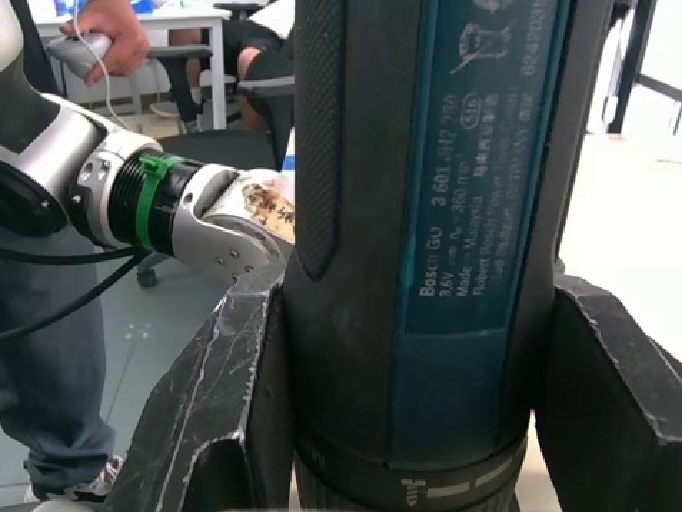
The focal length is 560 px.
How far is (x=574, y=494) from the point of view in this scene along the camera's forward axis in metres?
0.073

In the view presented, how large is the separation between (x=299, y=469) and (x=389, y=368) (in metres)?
0.030

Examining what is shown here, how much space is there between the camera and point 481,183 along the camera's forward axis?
0.060 metres

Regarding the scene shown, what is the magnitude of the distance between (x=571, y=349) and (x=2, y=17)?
30.1 centimetres

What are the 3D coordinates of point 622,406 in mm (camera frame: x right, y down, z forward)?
(31, 17, 61)

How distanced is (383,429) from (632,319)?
3.5 cm

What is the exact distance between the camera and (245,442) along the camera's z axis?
0.060 metres

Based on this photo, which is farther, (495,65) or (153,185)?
(153,185)

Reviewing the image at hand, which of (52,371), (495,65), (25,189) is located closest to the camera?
(495,65)

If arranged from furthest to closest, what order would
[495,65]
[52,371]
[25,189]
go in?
[52,371] → [25,189] → [495,65]

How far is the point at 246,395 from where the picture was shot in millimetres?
62

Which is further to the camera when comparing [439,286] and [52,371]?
[52,371]

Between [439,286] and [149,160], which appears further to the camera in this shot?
[149,160]

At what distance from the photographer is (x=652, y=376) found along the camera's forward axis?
6.2 cm

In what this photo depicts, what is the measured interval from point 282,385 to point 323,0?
0.160ft

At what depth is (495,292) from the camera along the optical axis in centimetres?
6.6

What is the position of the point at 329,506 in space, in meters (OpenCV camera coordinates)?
(-0.001, 0.037, 0.085)

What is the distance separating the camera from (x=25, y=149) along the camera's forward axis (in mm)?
300

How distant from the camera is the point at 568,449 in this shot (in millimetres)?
74

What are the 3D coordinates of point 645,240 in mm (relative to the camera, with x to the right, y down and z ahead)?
(248, -12, 443)

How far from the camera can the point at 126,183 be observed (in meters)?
0.303

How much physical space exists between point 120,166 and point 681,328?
0.344 meters
